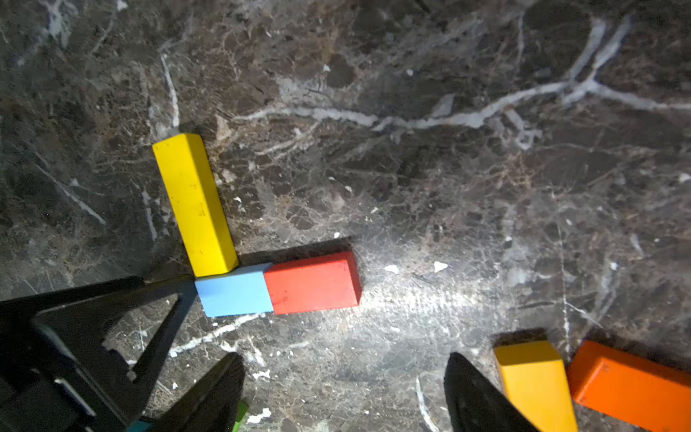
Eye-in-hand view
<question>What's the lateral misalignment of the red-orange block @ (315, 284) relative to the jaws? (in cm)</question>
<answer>1.8 left</answer>
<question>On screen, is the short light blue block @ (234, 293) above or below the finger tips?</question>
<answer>Above</answer>
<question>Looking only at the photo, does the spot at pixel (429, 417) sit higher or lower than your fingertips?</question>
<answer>Lower</answer>
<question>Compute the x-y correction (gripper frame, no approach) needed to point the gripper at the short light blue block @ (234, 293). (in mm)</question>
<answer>76 left; 29 down</answer>
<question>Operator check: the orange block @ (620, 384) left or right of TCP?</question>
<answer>right</answer>
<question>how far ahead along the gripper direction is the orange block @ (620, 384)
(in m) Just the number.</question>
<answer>0.013</answer>
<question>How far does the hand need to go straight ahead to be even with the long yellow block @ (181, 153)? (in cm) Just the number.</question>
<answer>9.2</answer>
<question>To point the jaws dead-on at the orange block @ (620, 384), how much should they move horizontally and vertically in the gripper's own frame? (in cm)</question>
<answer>14.0 right; 3.6 down</answer>
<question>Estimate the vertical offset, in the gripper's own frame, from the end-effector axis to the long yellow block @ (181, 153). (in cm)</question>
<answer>5.4 up</answer>
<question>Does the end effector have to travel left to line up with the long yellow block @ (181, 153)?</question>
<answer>Yes</answer>
